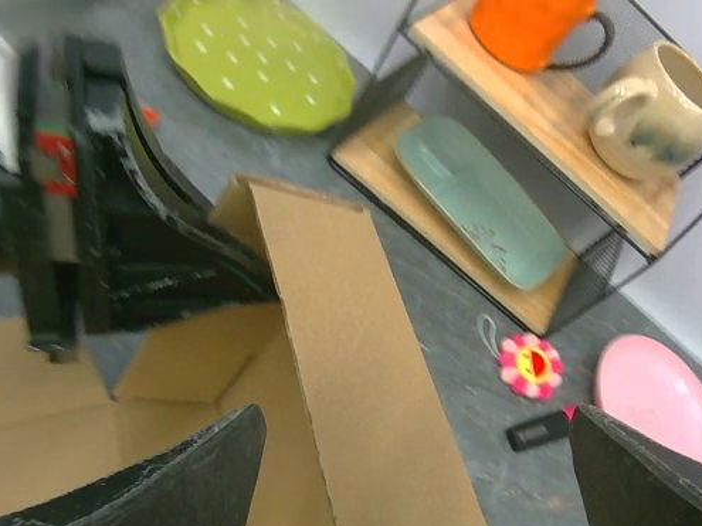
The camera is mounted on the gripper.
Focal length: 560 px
From the wrist camera's view, if the gripper slides left, is it moving away from or toward the beige mug?
away from
If this photo were printed as a transparency, would the beige mug appear on the left or right when viewed face-down?
left
